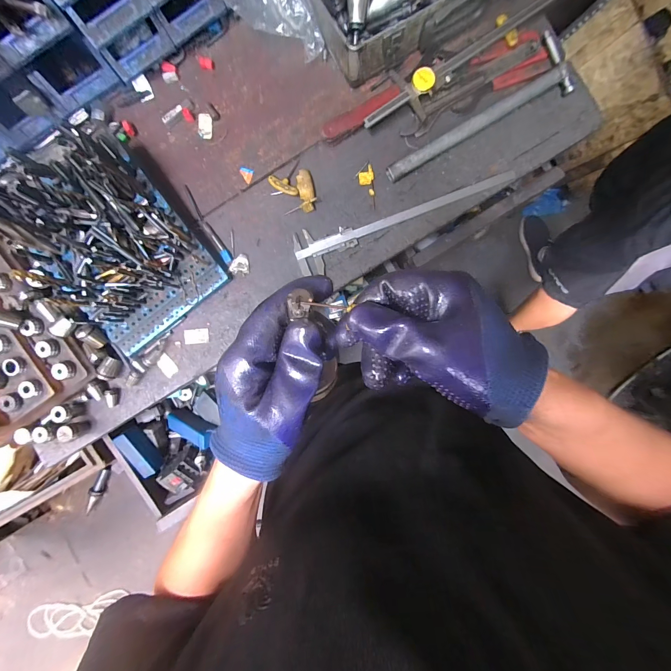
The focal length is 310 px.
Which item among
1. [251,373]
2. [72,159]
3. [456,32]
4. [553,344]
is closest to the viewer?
[251,373]

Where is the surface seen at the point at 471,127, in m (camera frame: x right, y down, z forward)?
(0.225, -0.345, 0.510)

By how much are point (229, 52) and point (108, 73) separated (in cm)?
20.5

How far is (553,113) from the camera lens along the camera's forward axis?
0.528 meters

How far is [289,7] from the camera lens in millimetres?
487

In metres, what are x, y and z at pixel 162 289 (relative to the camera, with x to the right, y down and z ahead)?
(-0.299, -0.080, 0.531)

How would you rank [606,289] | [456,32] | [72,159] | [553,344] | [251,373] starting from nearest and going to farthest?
[251,373] < [72,159] < [456,32] < [606,289] < [553,344]

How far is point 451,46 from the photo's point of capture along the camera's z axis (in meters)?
0.527

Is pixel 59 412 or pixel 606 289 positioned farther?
pixel 606 289

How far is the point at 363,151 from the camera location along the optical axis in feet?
1.776

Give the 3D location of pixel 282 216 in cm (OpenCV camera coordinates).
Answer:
(-9.4, -21.3, 54.7)

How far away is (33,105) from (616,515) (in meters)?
0.894

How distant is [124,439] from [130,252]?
0.383 metres

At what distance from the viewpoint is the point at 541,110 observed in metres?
0.532

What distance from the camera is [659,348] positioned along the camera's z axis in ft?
3.885

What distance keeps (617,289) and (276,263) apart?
75.1 cm

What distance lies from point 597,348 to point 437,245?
1.131 metres

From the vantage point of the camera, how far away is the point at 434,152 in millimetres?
521

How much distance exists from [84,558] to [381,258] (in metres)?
1.767

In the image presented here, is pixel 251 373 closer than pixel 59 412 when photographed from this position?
Yes

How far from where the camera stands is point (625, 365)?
126.2 cm

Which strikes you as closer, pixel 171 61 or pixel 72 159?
pixel 72 159

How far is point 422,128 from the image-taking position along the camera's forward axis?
0.533 metres
